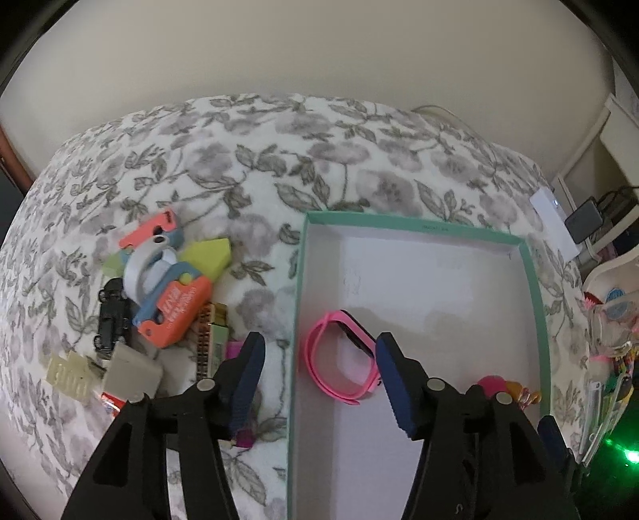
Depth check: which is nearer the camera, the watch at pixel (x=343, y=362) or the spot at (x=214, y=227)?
the watch at pixel (x=343, y=362)
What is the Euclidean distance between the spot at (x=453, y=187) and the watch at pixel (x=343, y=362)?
23.7 cm
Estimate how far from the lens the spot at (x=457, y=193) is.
24.9 cm
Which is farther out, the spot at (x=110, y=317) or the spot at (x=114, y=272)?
the spot at (x=114, y=272)
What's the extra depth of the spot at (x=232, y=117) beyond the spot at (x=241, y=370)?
21.5 cm
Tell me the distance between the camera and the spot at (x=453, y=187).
25.2 cm
